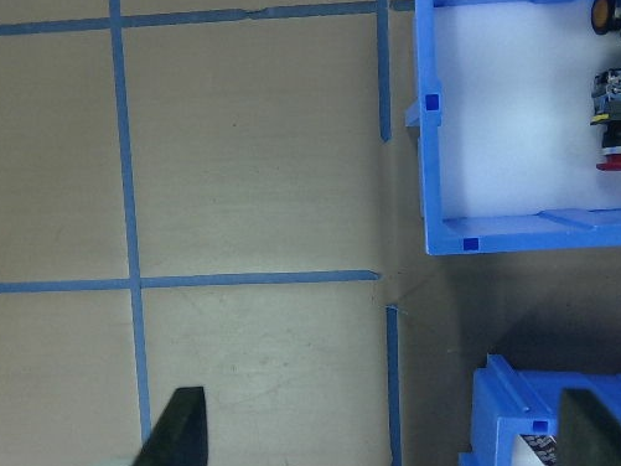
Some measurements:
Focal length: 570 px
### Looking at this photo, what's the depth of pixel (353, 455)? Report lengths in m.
Looks like 0.546 metres.

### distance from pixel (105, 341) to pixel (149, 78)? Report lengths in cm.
~25.0 centimetres

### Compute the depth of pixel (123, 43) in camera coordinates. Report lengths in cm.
About 51.7 centimetres.

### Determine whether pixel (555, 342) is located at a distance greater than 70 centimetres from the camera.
no

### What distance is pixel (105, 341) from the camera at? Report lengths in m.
0.553 metres, roughly.

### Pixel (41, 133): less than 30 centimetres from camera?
no

